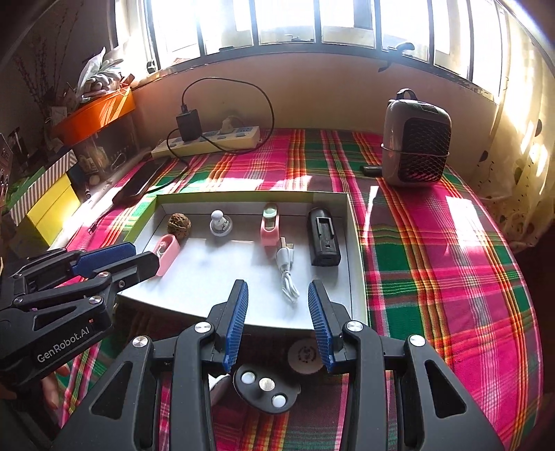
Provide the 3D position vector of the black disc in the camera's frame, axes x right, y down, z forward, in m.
(-0.007, 0.097, 0.109)
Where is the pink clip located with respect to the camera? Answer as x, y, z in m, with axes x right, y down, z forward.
(-0.006, -0.007, 0.219)
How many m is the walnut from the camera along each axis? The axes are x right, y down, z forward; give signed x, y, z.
(-0.109, -0.008, 0.222)
